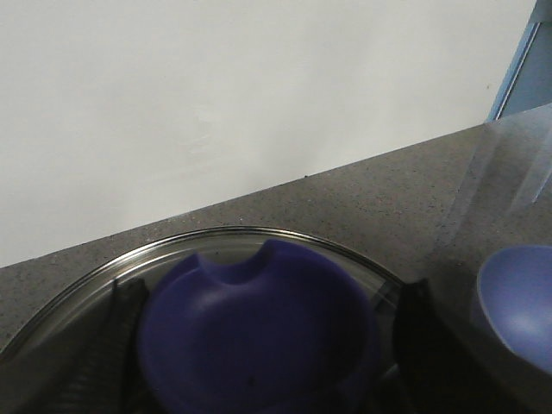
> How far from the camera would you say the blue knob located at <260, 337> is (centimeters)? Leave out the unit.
10.4
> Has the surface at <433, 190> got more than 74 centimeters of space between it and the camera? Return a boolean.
false
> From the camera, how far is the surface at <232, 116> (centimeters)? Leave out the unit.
40.1
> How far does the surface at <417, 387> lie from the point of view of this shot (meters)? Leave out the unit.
0.101
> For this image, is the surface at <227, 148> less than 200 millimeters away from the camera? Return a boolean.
false
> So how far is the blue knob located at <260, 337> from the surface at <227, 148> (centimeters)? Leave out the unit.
32.7
